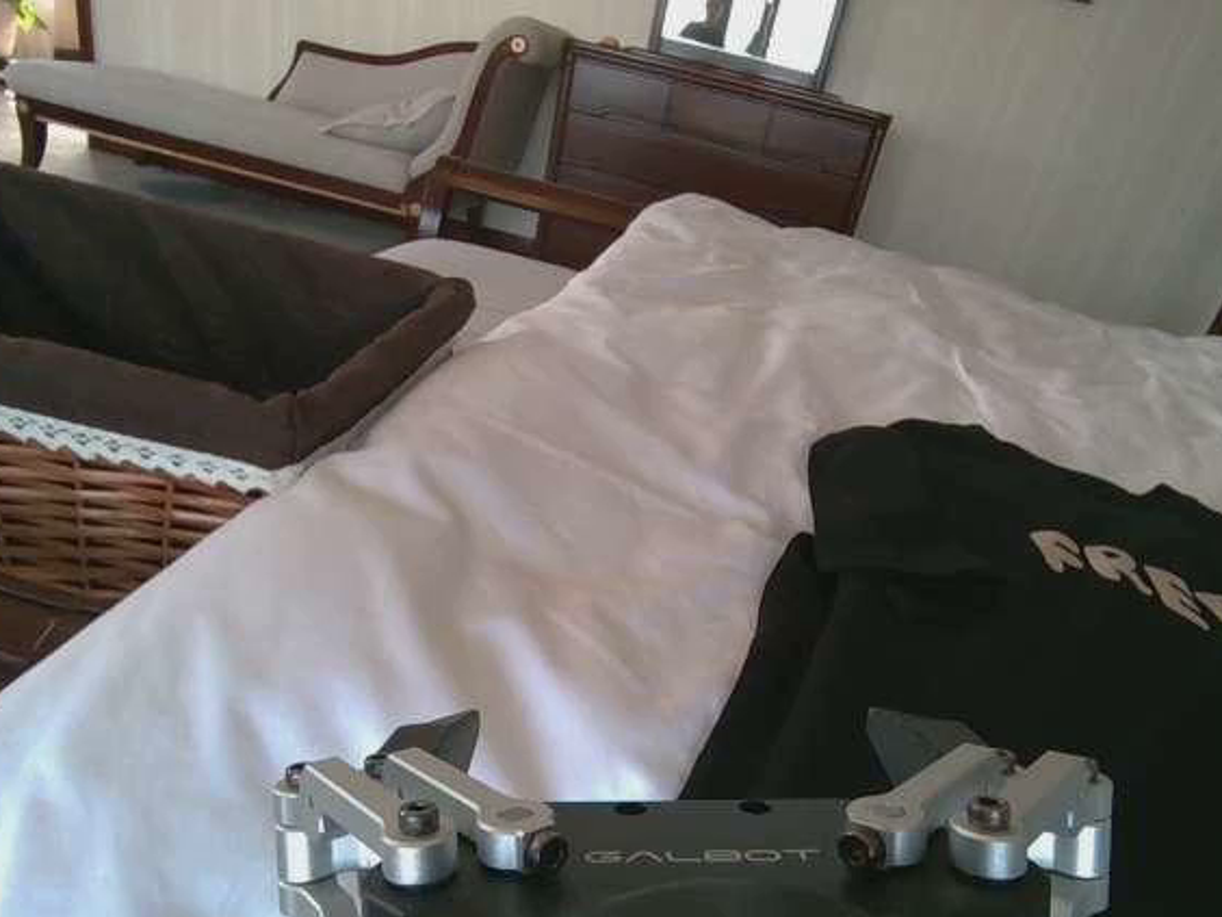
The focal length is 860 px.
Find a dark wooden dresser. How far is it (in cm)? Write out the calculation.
Position in the image: (653, 128)
Edges: (559, 109), (870, 178)
Apparent size = sqrt((870 - 559)^2 + (178 - 109)^2) = 319 px
Physical size: about 109.2 cm
Depth = focal length * physical size / apparent size = 860 * 109.2 / 319 = 294.4 cm
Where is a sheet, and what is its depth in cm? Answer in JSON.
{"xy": [547, 543], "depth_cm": 40.8}
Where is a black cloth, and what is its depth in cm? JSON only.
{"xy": [969, 584], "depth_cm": 45.4}
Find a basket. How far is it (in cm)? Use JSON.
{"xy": [31, 519], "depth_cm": 44.7}
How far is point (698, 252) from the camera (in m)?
1.157
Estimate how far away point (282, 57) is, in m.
3.378
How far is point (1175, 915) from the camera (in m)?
0.304
